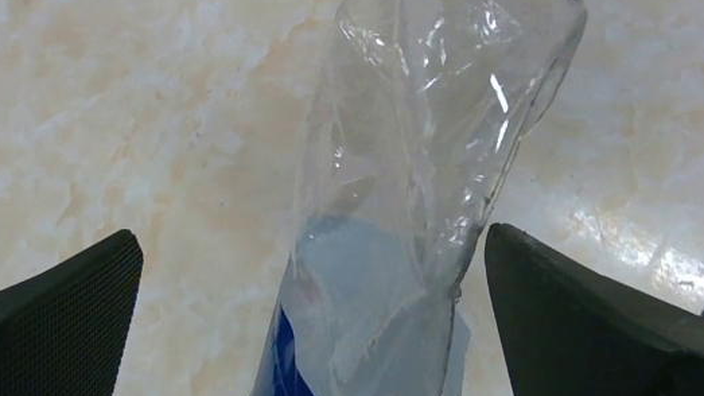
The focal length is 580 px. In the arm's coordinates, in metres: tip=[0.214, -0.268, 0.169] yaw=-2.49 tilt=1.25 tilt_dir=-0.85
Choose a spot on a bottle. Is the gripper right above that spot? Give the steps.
Bottle: pixel (461, 22)
Spot straight below the gripper: (377, 313)
Gap right in the image ≈ 0.036 m
Gap up in the image ≈ 0.013 m
Image right, in the arm's axes = (cos(yaw), sin(yaw)) = (cos(-2.49), sin(-2.49)) = (-0.795, -0.606)
Image up, in the arm's axes = (-sin(yaw), cos(yaw)) = (0.606, -0.795)
Move = gap right × image right + gap up × image up = 0.036 × (-0.795, -0.606) + 0.013 × (0.606, -0.795) = (-0.021, -0.032) m
Target = tip + move = (0.214, -0.268) + (-0.021, -0.032) = (0.193, -0.300) m
Distance to move = √((-0.021)² + (-0.032)²) = 0.038 m
Lined up (within 0.02 m)? 0.038 ≥ 0.02, so no
